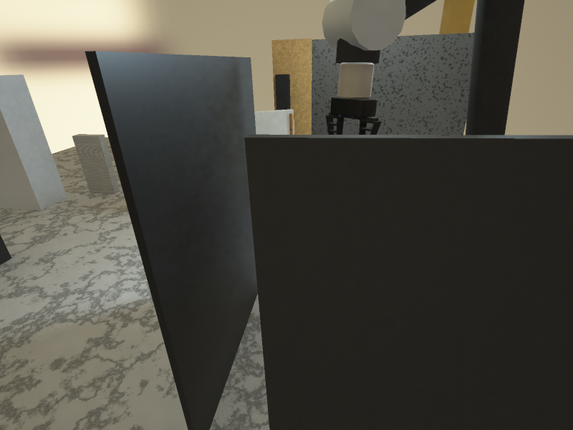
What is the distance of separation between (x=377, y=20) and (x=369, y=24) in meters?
0.01

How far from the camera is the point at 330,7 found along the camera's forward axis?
566 mm

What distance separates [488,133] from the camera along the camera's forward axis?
708 mm

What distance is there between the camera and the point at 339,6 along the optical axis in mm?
535

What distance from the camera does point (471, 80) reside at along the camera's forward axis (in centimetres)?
69.4

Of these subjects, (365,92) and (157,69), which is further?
(157,69)

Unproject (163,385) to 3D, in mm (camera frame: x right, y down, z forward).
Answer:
(-503, 697, 1290)

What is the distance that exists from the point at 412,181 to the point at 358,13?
29.4 cm

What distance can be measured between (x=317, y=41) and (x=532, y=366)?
1.34 m

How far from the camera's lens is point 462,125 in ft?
4.69

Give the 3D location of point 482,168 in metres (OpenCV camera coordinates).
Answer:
(0.248, -0.058, 0.398)

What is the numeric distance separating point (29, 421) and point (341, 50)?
161.8cm

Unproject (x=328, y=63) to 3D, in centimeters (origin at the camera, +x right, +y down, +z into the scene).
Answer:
(18.7, -67.5, 140.2)

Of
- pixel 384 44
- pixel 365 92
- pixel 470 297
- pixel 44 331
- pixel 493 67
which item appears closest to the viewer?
pixel 470 297

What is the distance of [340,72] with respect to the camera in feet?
1.93

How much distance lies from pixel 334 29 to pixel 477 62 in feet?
1.09

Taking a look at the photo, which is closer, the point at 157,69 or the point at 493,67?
the point at 493,67

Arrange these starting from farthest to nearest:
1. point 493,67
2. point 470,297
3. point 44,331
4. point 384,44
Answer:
point 44,331, point 493,67, point 384,44, point 470,297

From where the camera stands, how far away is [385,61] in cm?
136.5

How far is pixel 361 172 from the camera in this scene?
424 millimetres

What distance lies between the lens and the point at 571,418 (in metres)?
0.56

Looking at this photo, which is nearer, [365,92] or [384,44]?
[384,44]

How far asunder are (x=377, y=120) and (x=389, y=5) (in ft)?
0.59
